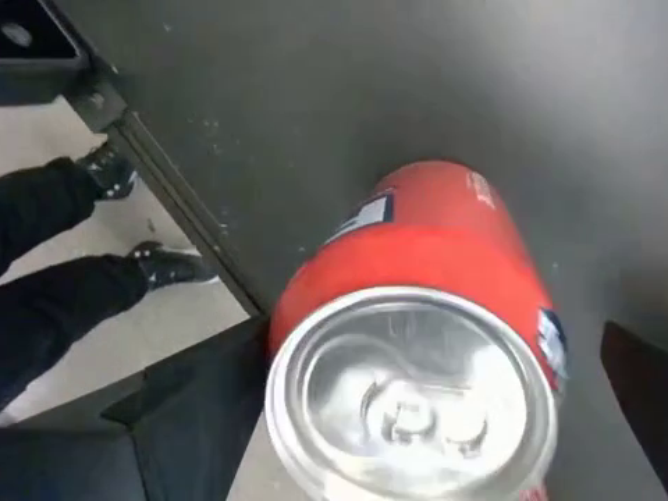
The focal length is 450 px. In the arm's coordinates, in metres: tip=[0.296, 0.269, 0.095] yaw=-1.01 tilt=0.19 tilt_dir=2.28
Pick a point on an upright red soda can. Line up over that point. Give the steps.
Upright red soda can: at (411, 376)
Going straight down, the gripper lands at: (443, 330)
Gap right in the image ≈ -0.003 m
Gap up in the image ≈ 0.006 m (as if seen from straight overhead; perspective puts the point's pixel below the landing spot)
Image right, in the arm's axes = (cos(yaw), sin(yaw)) = (cos(-1.01), sin(-1.01)) = (0.532, -0.847)
Image up, in the arm's axes = (-sin(yaw), cos(yaw)) = (0.847, 0.532)
Move = gap right * image right + gap up * image up = -0.003 * (0.532, -0.847) + 0.006 * (0.847, 0.532) = (0.003, 0.006) m
New position = tip + move = (0.296, 0.269) + (0.003, 0.006) = (0.299, 0.275) m
Distance to move = sqrt(0.003^2 + 0.006^2) = 0.007 m
Lined up before moving (within 0.02 m)? 0.007 < 0.02, so yes
